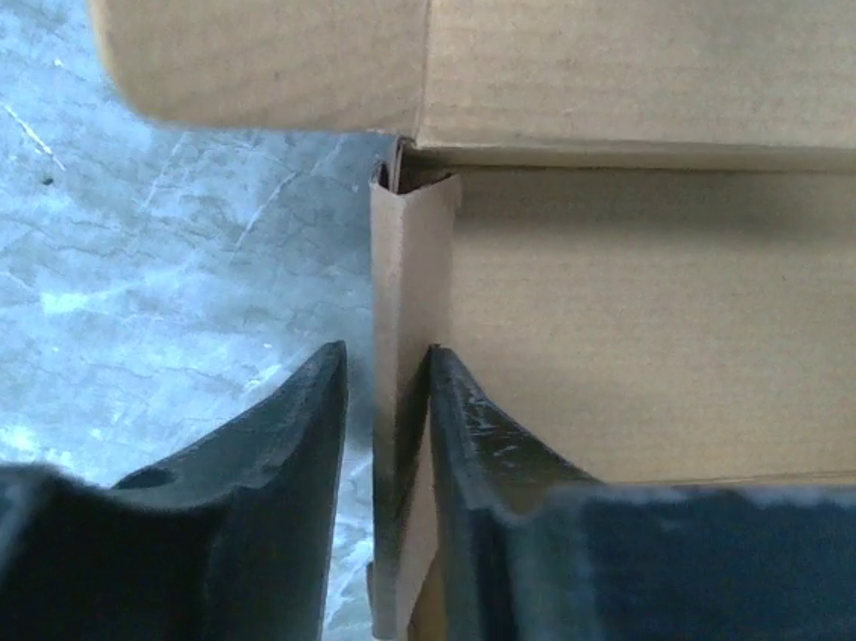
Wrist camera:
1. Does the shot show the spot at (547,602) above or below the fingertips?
The spot at (547,602) appears below the fingertips in the shot.
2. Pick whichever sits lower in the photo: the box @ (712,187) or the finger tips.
The finger tips are lower in the photo.
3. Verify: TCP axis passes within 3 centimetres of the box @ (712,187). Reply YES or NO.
NO
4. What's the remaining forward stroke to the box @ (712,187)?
I'd say 0.038 metres.
